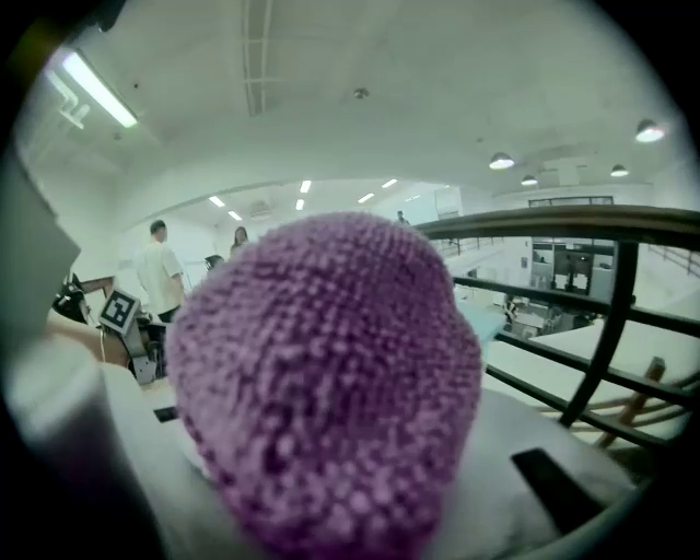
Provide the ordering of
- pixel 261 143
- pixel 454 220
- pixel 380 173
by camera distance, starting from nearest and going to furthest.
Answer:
pixel 454 220 → pixel 261 143 → pixel 380 173

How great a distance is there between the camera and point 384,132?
8.419ft

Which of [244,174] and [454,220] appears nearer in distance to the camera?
[454,220]

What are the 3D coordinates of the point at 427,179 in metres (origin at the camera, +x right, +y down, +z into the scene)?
(1.897, -2.346, 3.477)

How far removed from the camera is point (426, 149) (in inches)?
114.28

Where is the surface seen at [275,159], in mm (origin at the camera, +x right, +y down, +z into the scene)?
(-1220, -1934, 2263)

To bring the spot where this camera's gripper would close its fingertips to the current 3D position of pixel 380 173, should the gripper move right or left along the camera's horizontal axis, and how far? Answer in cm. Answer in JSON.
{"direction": "right", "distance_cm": 64.1}

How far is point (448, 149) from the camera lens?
2.900m

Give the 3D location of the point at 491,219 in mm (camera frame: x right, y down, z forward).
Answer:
(437, -175, 400)

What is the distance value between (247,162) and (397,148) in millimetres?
2824

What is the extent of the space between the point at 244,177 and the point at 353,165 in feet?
6.392

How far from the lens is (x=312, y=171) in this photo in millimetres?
2587

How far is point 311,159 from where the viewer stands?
2.482 meters

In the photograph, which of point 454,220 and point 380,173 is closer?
point 454,220

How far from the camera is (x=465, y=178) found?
3671 millimetres

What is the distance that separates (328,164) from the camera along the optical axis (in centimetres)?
263.4

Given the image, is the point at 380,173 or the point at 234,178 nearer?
the point at 234,178

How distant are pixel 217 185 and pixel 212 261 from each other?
1.380 metres

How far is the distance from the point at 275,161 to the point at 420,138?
114.29 inches

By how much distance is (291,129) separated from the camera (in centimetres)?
214.8

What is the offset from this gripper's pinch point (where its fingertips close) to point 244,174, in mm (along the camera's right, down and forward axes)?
(-1679, -1696, 2052)

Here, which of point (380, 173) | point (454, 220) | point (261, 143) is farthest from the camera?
point (380, 173)

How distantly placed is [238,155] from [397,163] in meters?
3.002

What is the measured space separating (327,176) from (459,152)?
10.684 feet

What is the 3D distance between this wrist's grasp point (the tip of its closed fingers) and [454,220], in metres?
0.615

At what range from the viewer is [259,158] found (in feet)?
7.080
